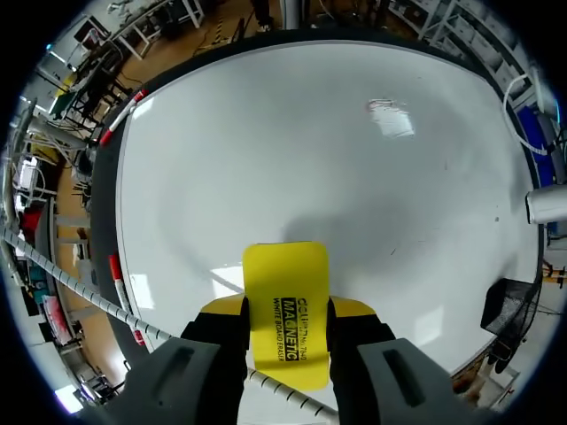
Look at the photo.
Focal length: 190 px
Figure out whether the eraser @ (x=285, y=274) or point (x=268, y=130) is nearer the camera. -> the eraser @ (x=285, y=274)
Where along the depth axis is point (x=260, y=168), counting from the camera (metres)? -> 0.177 metres
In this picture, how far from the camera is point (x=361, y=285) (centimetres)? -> 16.0 centimetres
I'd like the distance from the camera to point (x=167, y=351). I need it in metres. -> 0.042 metres
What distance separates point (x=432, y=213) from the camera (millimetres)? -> 159 millimetres
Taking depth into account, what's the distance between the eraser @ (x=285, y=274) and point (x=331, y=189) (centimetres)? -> 10.3 centimetres
